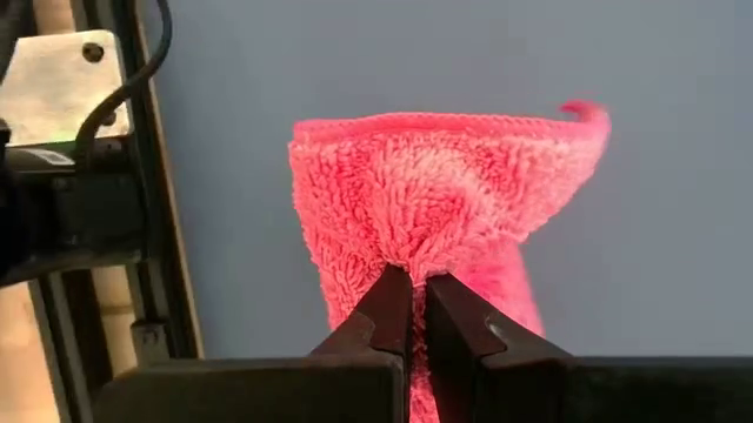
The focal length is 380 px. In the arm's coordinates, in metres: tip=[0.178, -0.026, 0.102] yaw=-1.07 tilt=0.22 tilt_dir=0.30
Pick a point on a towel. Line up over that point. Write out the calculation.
Towel: pixel (412, 261)
Going straight down, the gripper lands at: (389, 221)
Gap right in the picture ~ -0.002 m
Gap up in the picture ~ 0.008 m (measured in the arm's xy plane; from this camera angle, the point appears below the landing spot)
Picture right, in the arm's axes = (cos(yaw), sin(yaw)) = (cos(-1.07), sin(-1.07)) = (0.480, -0.877)
Picture up, in the arm's axes = (-sin(yaw), cos(yaw)) = (0.877, 0.480)
Move = gap right * picture right + gap up * picture up = -0.002 * (0.480, -0.877) + 0.008 * (0.877, 0.480) = (0.006, 0.006) m
New position = tip + move = (0.178, -0.026) + (0.006, 0.006) = (0.184, -0.020) m
Distance to move = sqrt(0.006**2 + 0.006**2) = 0.008 m
Lined up already (within 0.02 m)? 0.008 < 0.02, so yes
